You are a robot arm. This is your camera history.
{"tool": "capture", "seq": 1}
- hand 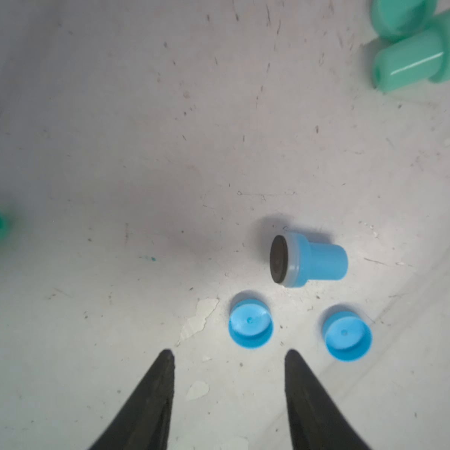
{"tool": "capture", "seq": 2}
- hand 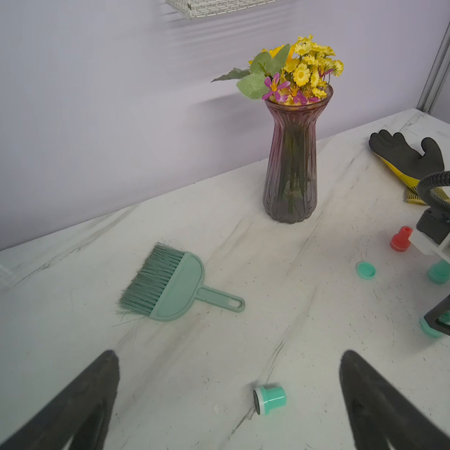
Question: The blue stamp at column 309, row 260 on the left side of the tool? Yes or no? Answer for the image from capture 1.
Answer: no

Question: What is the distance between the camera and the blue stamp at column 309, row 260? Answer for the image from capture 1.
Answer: approximately 5.0 in

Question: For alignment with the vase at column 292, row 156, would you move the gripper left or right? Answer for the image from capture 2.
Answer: right

